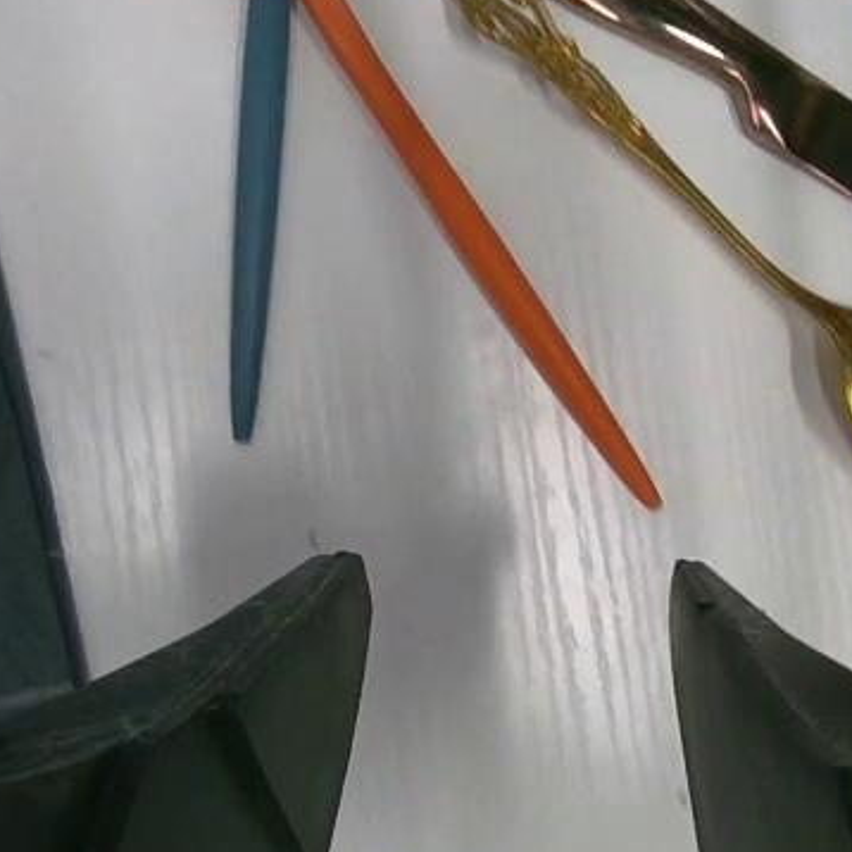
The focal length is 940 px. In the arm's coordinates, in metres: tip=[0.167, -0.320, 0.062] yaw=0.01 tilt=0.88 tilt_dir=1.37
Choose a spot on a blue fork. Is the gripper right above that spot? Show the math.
Blue fork: at (265, 55)
Where the gripper would land: (466, 536)
Error right in the image: about -0.041 m
Error up in the image: about 0.097 m
Image right, in the arm's axes = (cos(yaw), sin(yaw)) = (cos(0.01), sin(0.01)) = (1.000, 0.010)
Image up, in the arm's axes = (-sin(yaw), cos(yaw)) = (-0.010, 1.000)
Move = error right * image right + error up * image up = -0.041 * (1.000, 0.010) + 0.097 * (-0.010, 1.000) = (-0.042, 0.097) m
Goal = tip + move = (0.167, -0.320) + (-0.042, 0.097) = (0.125, -0.223) m
Length of the move = sqrt((-0.042)^2 + 0.097^2) = 0.106 m
Lined up (within 0.02 m)? 0.106 >= 0.02, so no
